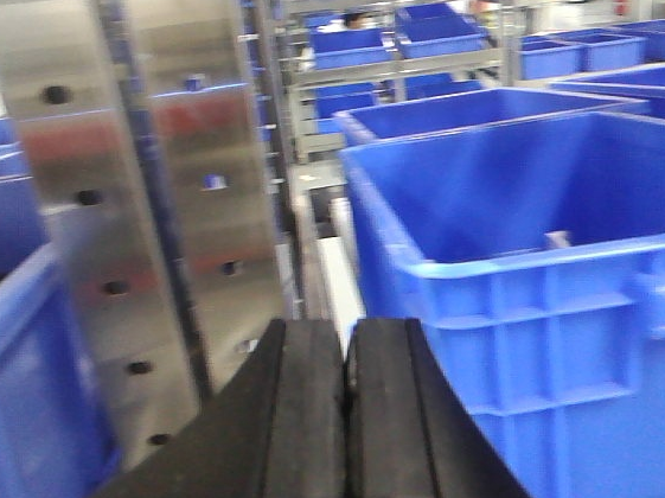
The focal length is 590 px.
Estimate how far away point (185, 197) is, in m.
0.29
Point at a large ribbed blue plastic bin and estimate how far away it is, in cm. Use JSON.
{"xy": [435, 115], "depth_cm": 114.8}
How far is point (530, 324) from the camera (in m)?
0.29
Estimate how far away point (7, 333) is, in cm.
26.5
